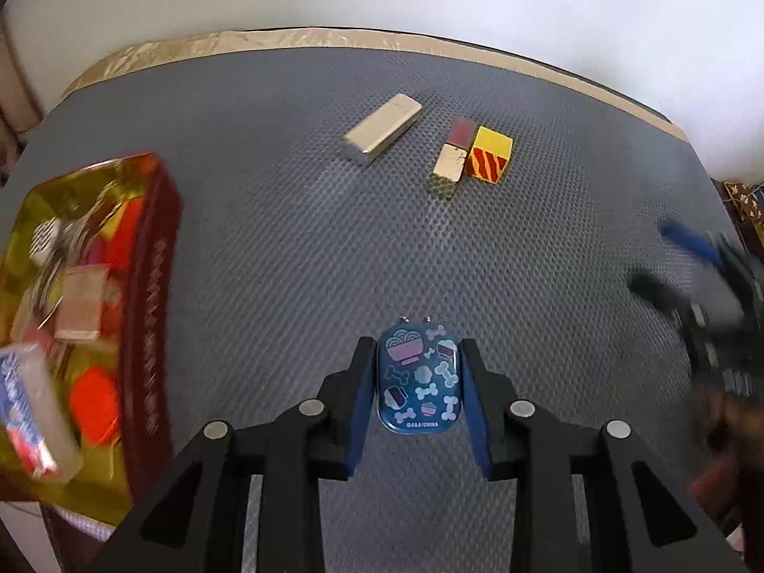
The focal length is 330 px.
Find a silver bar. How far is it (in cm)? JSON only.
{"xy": [382, 135], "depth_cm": 24.2}
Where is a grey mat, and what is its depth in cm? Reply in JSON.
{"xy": [295, 233], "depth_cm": 20.9}
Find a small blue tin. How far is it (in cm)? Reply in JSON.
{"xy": [420, 383], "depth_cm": 10.0}
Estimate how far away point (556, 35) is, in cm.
38.1
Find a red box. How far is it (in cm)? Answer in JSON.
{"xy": [153, 317], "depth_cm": 14.3}
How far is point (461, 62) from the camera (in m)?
0.36
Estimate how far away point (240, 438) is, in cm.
6.7
